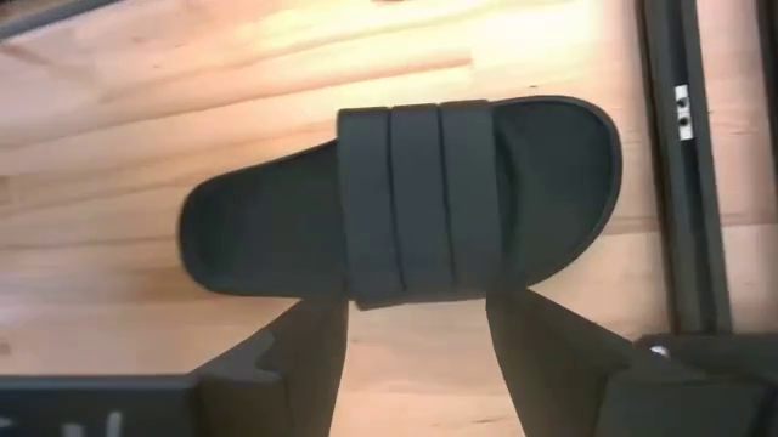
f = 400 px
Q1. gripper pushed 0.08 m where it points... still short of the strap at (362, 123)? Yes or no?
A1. Yes.

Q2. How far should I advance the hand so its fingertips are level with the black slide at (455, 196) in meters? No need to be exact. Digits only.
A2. 0.09

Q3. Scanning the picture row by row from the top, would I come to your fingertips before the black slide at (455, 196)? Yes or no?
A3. No.

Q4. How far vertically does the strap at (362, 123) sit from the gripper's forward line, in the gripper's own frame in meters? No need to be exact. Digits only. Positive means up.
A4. 0.03

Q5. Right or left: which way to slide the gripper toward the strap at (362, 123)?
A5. left

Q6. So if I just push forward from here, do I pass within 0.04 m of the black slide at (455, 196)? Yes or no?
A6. Yes.

